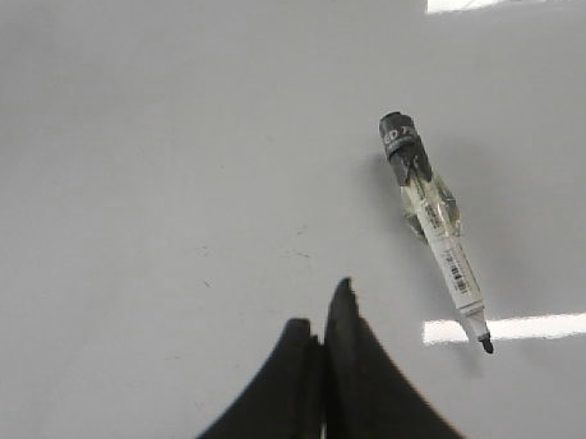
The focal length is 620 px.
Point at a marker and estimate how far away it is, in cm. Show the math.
Pixel: (428, 203)
Opposite edges: (381, 119), (483, 309)
Apparent size = sqrt((483 - 381)**2 + (309 - 119)**2) = 216 px
Physical size ~ 11.4 cm
Distance = focal length * physical size / apparent size = 620 * 11.4 / 216 = 32.7 cm
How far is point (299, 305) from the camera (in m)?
0.349
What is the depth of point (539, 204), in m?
0.352
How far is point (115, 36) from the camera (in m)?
0.401
